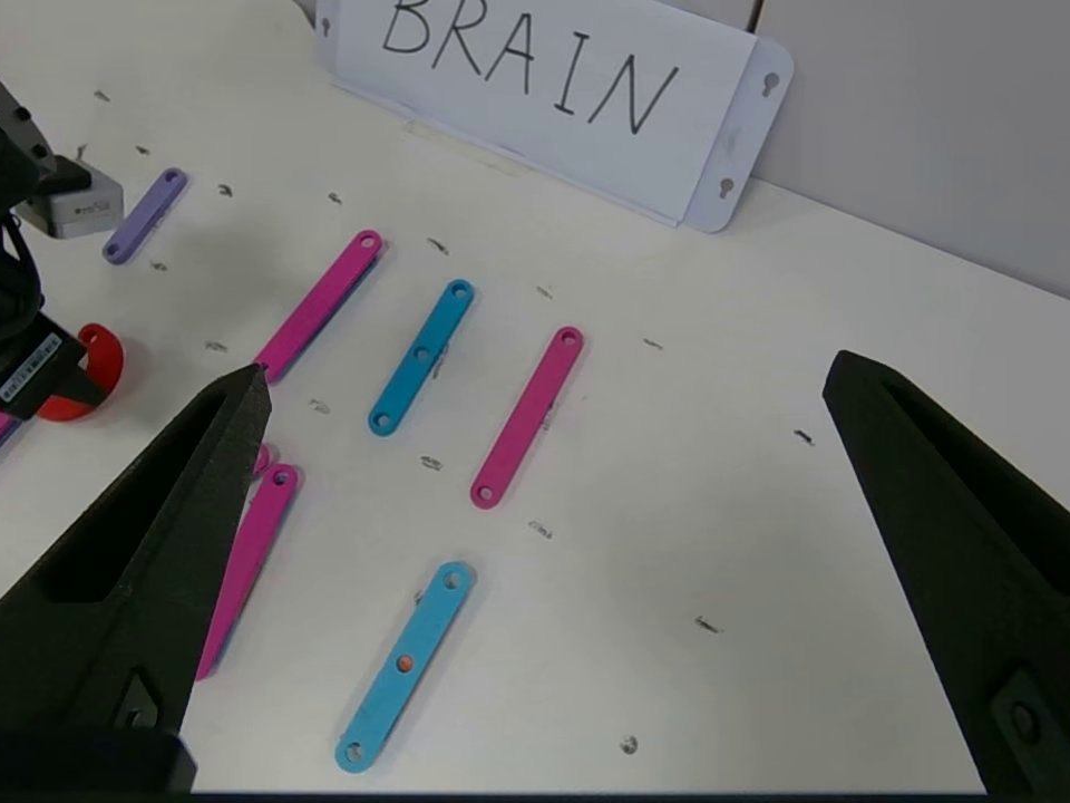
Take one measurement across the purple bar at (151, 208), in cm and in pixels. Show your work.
Physical span ≈ 8.8 cm
Endpoints: (110, 262), (181, 169)
Span in the image = √((181 - 110)² + (262 - 169)²) = 117 px
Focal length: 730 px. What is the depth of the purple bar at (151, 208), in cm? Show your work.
Depth = focal length × physical span / span in the image = 730 × 8.8 / 117 = 54.9 cm
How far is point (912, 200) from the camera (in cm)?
45.3
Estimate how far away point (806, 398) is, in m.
0.439
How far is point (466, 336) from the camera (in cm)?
47.4
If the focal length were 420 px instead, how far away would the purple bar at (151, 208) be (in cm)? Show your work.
Depth = focal length × physical span / span in the image = 420 × 8.8 / 117 = 31.6 cm
